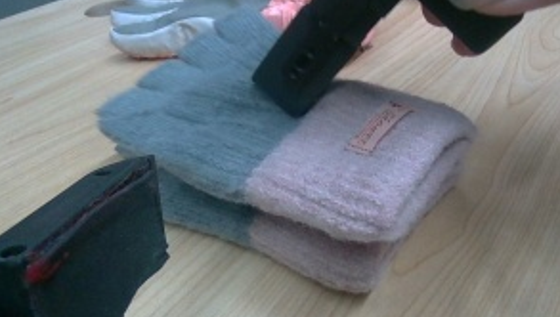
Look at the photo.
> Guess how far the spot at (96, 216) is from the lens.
70mm
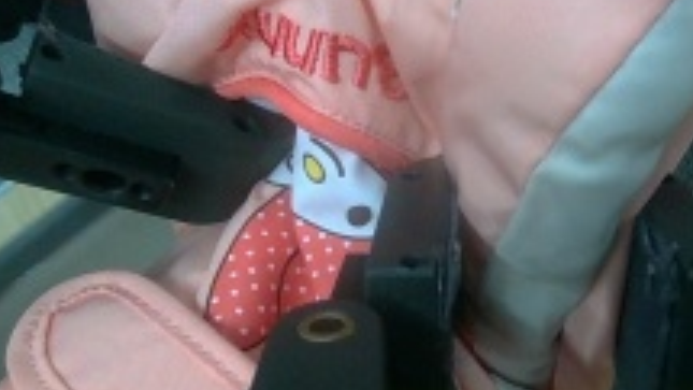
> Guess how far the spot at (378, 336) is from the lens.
68mm
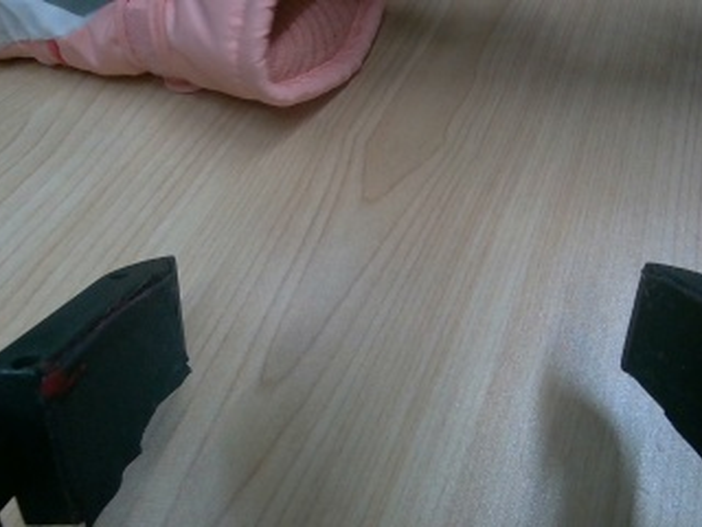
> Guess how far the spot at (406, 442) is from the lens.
103mm
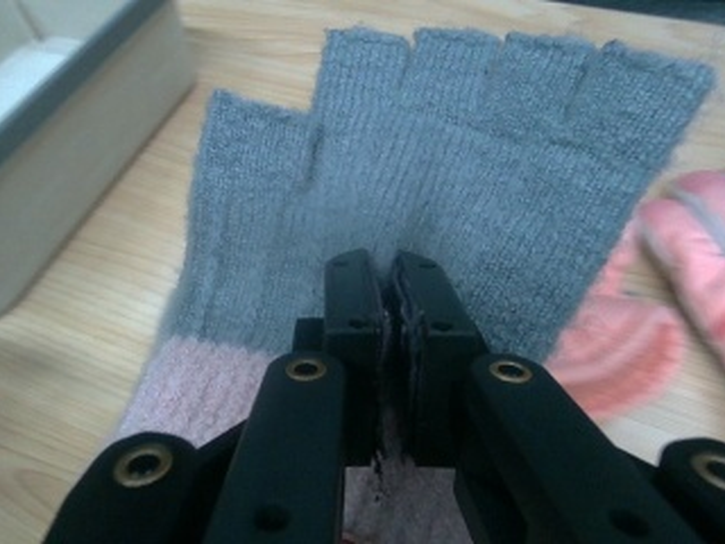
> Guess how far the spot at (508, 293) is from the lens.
116mm
